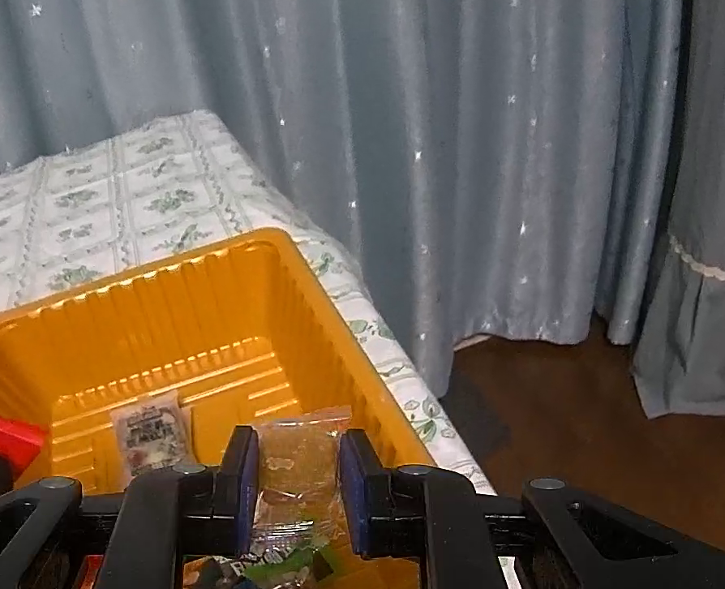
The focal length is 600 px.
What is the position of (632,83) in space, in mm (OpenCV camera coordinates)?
(543, -412, 1079)

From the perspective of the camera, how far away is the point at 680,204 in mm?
1095

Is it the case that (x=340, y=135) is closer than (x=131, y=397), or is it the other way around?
(x=131, y=397)

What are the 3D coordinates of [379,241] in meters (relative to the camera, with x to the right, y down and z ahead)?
(0.030, -0.095, 1.099)

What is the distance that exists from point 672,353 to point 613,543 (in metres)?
1.283

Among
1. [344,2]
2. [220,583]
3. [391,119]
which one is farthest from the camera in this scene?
[391,119]

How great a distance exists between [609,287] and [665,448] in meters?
0.400

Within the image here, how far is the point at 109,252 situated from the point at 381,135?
0.575 metres

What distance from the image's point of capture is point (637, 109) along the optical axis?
43.42 inches

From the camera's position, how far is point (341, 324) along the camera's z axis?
1.015ft

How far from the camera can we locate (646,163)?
1.130 m

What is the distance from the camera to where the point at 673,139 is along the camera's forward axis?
110.2 cm

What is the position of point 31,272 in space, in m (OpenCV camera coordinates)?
(-0.301, -0.021, 0.498)

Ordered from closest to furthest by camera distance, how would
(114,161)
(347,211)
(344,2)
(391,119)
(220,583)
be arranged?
(220,583), (114,161), (344,2), (391,119), (347,211)

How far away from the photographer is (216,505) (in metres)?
0.090

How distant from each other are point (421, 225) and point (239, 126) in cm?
35.1

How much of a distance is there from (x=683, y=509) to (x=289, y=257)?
3.613 feet

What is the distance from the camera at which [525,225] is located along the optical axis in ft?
4.172

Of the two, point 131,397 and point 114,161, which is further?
point 114,161

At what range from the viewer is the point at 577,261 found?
130.0cm

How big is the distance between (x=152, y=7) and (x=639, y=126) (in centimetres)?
93.8

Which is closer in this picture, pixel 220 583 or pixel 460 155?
pixel 220 583

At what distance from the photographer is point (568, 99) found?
3.612 feet
